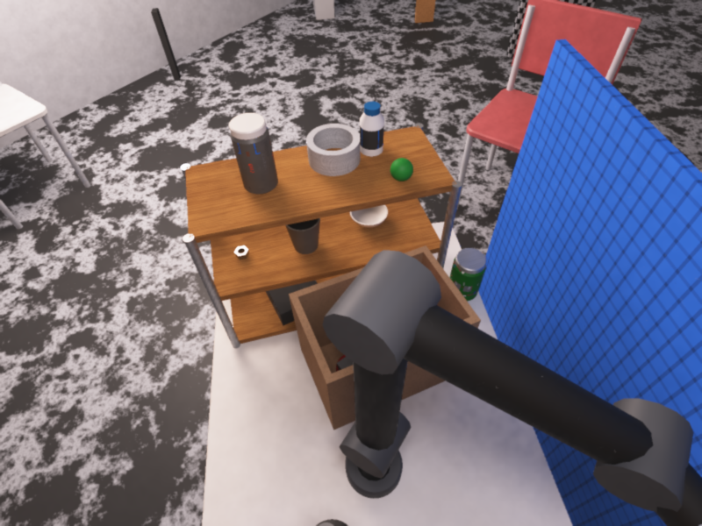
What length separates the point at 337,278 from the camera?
2.849ft

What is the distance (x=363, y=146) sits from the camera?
868 mm

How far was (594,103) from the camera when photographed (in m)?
0.82

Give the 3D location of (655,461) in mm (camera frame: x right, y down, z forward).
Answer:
(316, 207, 460)

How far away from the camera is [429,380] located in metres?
0.92

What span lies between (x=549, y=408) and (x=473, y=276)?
0.59 meters

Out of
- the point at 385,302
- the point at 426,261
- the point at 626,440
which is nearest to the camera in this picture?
the point at 385,302

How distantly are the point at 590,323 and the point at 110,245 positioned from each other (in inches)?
80.35

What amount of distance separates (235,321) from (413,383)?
444 millimetres

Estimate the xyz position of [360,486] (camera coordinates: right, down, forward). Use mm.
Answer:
(17, 403, 798)

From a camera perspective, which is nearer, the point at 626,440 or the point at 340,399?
the point at 626,440

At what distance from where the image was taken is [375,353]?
1.313 feet

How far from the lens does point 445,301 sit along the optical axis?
2.901 feet

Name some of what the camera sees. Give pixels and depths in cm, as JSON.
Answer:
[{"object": "ball", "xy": [401, 169], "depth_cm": 79.5}, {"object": "bowl", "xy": [369, 216], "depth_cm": 101.3}, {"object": "jar", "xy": [254, 152], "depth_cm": 73.7}]

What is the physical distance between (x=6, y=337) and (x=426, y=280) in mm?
2037

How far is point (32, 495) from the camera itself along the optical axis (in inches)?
55.74

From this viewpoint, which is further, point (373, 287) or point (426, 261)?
point (426, 261)

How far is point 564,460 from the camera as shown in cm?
108.8
